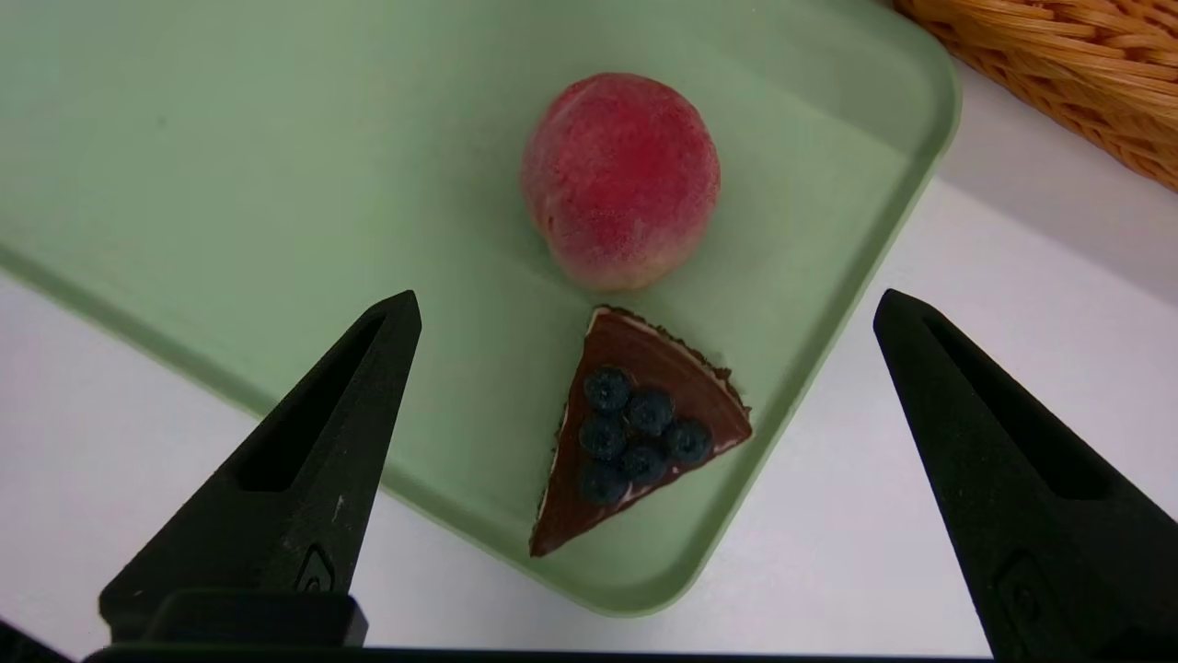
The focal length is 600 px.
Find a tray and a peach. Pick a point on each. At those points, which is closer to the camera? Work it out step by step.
Tray: at (183, 138), depth: about 25.2 cm
Peach: at (622, 179), depth: about 17.7 cm
Depths: 17.7 < 25.2
Closer to the camera: peach
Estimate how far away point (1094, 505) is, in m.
0.07
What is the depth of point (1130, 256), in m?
0.25
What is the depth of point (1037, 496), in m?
0.07
